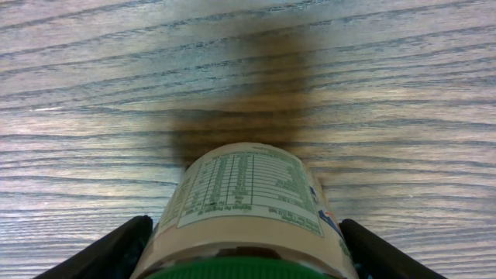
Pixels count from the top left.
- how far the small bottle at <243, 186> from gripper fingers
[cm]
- 2.7 cm in a straight line.
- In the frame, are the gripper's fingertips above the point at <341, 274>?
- Yes.
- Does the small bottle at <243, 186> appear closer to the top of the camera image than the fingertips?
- Yes.
